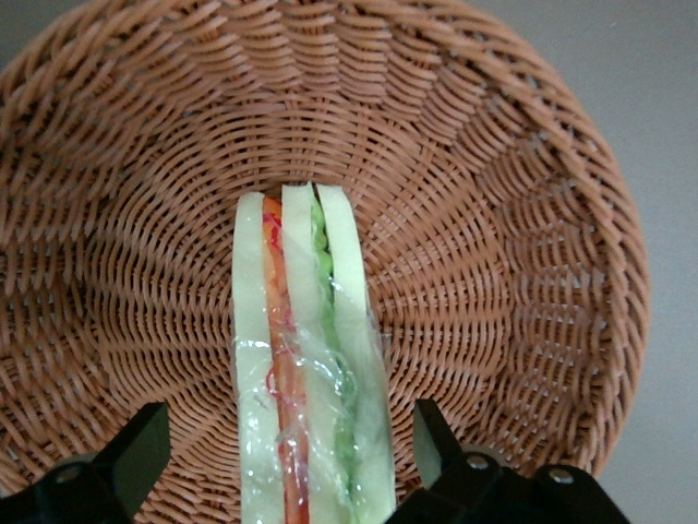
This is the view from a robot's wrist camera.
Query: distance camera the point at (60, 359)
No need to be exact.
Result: The depth is 0.21 m.
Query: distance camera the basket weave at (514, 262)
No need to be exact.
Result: The depth is 0.20 m.
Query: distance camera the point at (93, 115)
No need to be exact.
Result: The depth is 0.17 m.
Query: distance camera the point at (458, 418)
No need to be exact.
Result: The depth is 0.22 m.
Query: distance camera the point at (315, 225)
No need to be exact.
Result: The depth is 0.16 m.
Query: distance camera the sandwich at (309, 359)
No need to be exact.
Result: The depth is 0.15 m.
